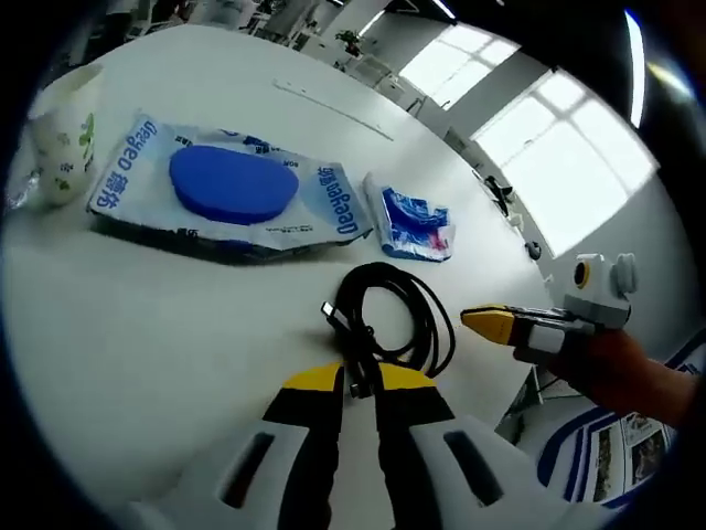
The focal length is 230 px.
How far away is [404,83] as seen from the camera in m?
2.99

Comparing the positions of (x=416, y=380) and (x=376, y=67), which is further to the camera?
(x=376, y=67)

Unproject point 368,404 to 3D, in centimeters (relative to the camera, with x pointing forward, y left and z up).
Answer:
(13.6, -0.6, -9.5)

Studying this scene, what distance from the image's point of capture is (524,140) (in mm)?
1894

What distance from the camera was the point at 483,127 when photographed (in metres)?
2.25

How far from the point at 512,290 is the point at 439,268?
1.121 feet

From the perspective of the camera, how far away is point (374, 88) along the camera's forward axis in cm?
244.1

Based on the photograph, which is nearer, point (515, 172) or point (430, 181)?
point (430, 181)

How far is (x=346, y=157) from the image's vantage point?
29.4cm

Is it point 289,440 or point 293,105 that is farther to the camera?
point 293,105

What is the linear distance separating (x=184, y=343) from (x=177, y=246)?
2.33 inches

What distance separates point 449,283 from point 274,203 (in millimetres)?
230

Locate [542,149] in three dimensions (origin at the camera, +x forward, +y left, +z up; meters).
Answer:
(1.739, -2.004, 1.251)

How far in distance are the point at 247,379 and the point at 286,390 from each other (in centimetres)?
3.9

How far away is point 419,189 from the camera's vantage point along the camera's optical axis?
40.0 cm

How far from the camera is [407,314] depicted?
205 mm

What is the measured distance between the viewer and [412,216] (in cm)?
26.0

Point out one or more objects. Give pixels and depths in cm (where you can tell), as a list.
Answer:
- paper cup [61, 144]
- black cable [392, 315]
- blue lid [232, 188]: 14.1 cm
- white table [132, 342]
- blue flowered tissue pack [414, 224]: 26.9 cm
